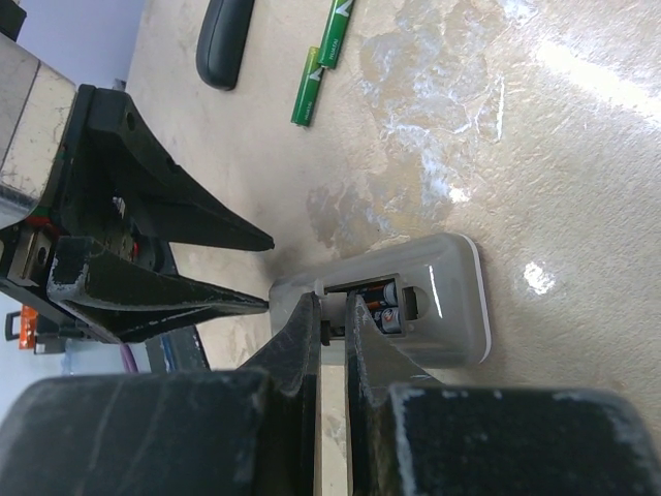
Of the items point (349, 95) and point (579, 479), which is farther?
point (349, 95)

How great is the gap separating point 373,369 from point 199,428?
53 millimetres

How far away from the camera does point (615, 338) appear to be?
0.390 feet

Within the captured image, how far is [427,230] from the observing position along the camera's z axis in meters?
0.17

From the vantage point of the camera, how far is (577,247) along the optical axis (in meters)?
0.13

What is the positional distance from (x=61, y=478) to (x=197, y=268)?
0.35 m

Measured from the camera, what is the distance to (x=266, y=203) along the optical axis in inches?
10.83

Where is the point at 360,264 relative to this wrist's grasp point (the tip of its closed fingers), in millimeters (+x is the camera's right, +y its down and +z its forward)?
(11, -14, 24)

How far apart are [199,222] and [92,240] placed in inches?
3.06

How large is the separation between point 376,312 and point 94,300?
0.10m

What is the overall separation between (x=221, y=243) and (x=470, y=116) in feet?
0.50

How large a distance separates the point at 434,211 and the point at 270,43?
19.1 centimetres

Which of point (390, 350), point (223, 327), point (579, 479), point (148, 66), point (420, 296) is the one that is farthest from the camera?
point (148, 66)

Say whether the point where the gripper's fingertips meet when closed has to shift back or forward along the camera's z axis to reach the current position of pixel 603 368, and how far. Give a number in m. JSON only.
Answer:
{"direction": "back", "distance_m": 0.029}

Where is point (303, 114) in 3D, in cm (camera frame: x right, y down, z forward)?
(-2.1, -8.1, 23.5)

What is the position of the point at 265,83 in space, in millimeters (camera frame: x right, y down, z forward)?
(-51, -120, 283)

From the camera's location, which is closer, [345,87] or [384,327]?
[384,327]

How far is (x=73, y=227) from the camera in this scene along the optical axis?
0.15m

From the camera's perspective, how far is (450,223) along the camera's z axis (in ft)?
0.54

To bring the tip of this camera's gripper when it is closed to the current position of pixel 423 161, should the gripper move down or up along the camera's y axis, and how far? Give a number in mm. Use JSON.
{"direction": "up", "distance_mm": 58}

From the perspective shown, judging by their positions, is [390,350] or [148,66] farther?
[148,66]

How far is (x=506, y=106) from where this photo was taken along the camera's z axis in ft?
0.48

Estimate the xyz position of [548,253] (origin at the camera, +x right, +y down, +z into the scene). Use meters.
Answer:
(0.070, 0.000, 0.134)

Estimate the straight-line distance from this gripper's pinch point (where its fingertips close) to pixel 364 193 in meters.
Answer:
0.07

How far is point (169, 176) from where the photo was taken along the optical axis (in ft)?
0.62

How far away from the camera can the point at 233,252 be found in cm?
30.9

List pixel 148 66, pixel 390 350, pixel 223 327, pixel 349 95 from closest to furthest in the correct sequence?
pixel 390 350 → pixel 349 95 → pixel 223 327 → pixel 148 66
